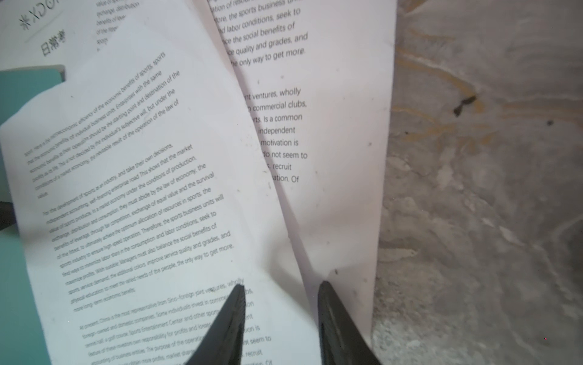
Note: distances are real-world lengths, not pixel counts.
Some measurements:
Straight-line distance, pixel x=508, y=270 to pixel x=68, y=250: 25.4 cm.
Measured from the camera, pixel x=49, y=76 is 14.4 cm away.
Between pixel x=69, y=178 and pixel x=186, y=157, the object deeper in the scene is pixel x=69, y=178.
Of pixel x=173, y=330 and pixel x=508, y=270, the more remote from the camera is pixel x=173, y=330.
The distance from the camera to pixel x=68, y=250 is 14.8 cm.
